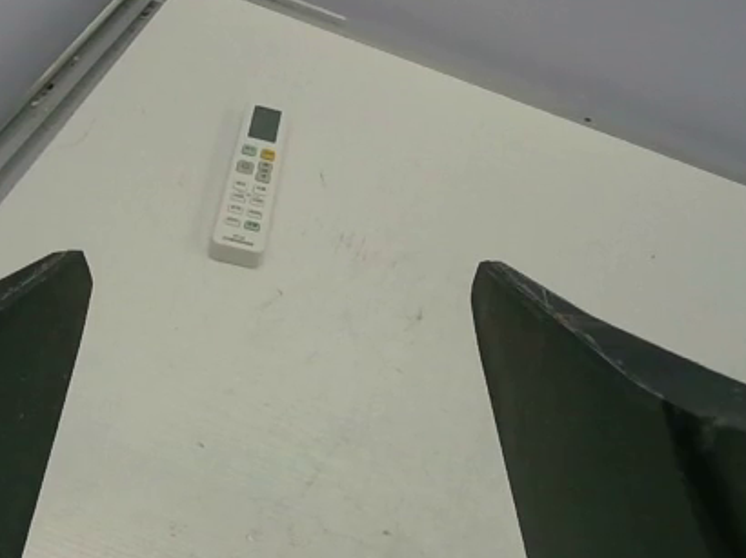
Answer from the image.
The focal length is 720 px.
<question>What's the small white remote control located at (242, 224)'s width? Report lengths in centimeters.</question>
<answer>3.7 centimeters</answer>
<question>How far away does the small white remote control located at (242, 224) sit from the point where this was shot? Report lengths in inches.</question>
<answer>19.3 inches</answer>
